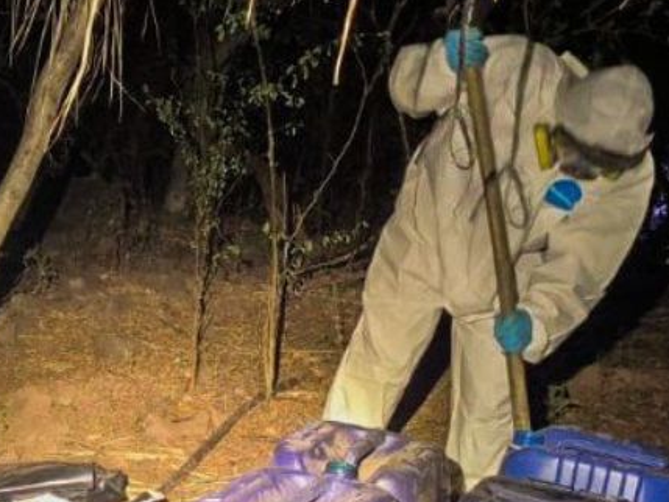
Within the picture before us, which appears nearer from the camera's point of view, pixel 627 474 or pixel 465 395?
pixel 627 474

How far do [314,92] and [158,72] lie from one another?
4.51 feet

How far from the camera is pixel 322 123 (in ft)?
32.6

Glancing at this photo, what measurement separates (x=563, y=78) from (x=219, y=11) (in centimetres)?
222

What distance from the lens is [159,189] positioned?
10647 mm

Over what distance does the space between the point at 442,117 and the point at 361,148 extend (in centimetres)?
572

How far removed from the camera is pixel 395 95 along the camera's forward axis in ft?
17.4

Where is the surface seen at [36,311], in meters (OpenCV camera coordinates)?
(-1.82, 0.37, 7.89)

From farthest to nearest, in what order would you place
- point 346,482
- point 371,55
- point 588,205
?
1. point 371,55
2. point 588,205
3. point 346,482

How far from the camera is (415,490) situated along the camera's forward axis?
152 inches

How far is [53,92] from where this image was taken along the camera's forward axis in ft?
14.2

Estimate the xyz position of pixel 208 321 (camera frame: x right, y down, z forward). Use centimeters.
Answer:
(-78, 44, 813)

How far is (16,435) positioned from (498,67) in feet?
9.05

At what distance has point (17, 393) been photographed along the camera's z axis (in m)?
6.52

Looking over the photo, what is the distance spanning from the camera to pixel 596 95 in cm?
478

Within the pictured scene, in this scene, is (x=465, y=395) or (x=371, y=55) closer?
(x=465, y=395)

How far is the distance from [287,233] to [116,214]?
122 inches

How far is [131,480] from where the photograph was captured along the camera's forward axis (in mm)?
5571

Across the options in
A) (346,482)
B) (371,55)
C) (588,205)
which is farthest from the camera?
(371,55)

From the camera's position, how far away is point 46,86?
4.31 meters

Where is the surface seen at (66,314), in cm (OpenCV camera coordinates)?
(-165, 39, 797)

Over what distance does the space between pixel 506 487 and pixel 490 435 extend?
67.5 inches

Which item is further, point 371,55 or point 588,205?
point 371,55
